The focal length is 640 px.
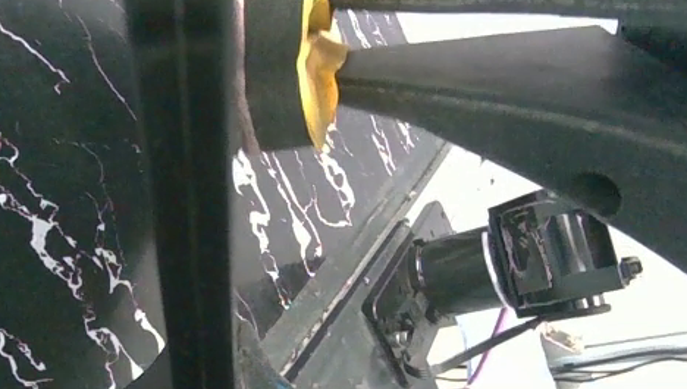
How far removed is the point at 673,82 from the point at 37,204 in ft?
0.671

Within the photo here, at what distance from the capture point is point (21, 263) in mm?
215

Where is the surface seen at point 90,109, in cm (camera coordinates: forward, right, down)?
(26.9, -11.1, -3.8)

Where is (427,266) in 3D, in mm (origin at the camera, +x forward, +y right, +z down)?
(499, 62, 55)

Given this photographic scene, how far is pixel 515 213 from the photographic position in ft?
1.476

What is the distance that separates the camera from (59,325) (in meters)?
0.220

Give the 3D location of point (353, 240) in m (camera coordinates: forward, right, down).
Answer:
(0.451, 0.005, 0.032)

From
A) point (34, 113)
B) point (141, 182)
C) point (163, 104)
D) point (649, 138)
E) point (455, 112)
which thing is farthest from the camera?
point (141, 182)

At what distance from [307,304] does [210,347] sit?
0.322 m

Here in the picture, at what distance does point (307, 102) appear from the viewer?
0.418 ft

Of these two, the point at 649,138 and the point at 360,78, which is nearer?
the point at 649,138

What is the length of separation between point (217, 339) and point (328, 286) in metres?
0.346

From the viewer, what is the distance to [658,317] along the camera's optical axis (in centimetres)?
77.1

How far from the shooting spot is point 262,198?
36.7 cm

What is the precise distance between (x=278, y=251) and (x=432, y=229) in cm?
23.6

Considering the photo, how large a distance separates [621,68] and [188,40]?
0.105 m

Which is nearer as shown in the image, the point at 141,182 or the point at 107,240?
the point at 107,240

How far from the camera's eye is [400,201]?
0.545 meters

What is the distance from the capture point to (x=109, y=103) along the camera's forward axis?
281 millimetres

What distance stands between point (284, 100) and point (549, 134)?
46mm

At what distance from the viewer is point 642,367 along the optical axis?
2.524 feet

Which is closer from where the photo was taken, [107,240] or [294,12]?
[294,12]

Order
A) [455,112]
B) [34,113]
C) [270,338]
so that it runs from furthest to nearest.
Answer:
[270,338] → [34,113] → [455,112]
